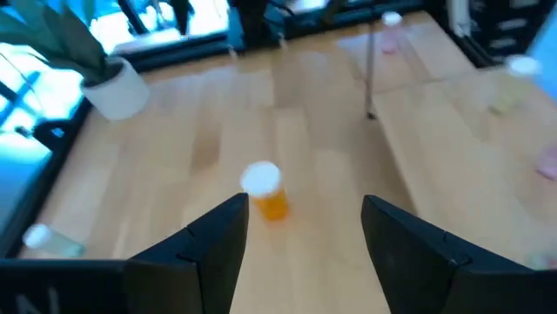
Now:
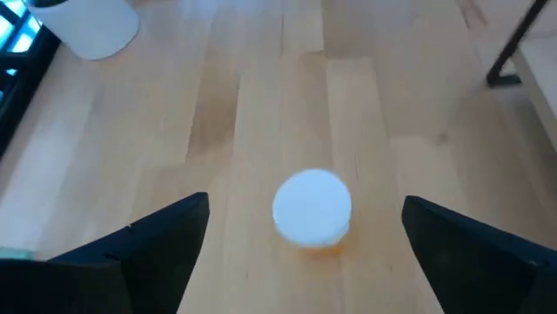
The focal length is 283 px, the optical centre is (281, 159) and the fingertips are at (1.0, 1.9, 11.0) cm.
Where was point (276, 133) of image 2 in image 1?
[245, 156]
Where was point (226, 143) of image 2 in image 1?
[213, 164]
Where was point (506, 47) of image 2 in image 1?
[365, 98]
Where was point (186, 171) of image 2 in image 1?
[188, 184]
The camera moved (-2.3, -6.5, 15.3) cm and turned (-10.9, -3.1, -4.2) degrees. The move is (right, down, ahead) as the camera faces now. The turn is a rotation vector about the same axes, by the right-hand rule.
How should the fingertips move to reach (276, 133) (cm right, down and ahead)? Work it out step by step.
Same point in image 1: (245, 156)
Lens distortion: small
Corrected for the turn = (245, 156) rotated by (10.9, 3.1, 4.2) degrees = (262, 99)
Parallax in y = 99 - 133 = -34 px
Pixels from centre = 99 - 159 = -60 px
Depth = (focal length × move down - pixels from centre × move ahead) / parallax = (283 × (-6.5) - (-60) × 15.3) / (-34) = (-1839.5 - (-918)) / (-34) = -921.5 / (-34) = 27.1 cm
Right of the camera = (x - centre x) × depth / focal length = (276 - 281) × 27.1 / 283 = -0.5 cm
Down from the camera = (y - centre y) × depth / focal length = (133 - 159) × 27.1 / 283 = -2.5 cm
Offset = (right, down, depth) - fingertips = (-0.5, -2.5, 27.1) - (1.0, 1.9, 11.0) = (-1.5, -4.4, 16.1) cm
Between the fingers? no
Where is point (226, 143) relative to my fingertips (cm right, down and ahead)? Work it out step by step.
Same point in image 1: (213, 164)
Lens distortion: small
Corrected for the turn = (213, 164) rotated by (10.9, 3.1, 4.2) degrees = (230, 105)
Parallax in y = 105 - 143 = -38 px
Pixels from centre = 105 - 159 = -54 px
Depth = (focal length × move down - pixels from centre × move ahead) / parallax = (283 × (-6.5) - (-54) × 15.3) / (-38) = (-1839.5 - (-826.2)) / (-38) = -1013.3 / (-38) = 26.7 cm
Right of the camera = (x - centre x) × depth / focal length = (226 - 281) × 26.7 / 283 = -5.2 cm
Down from the camera = (y - centre y) × depth / focal length = (143 - 159) × 26.7 / 283 = -1.5 cm
Offset = (right, down, depth) - fingertips = (-5.2, -1.5, 26.7) - (1.0, 1.9, 11.0) = (-6.2, -3.4, 15.7) cm
Between the fingers? no
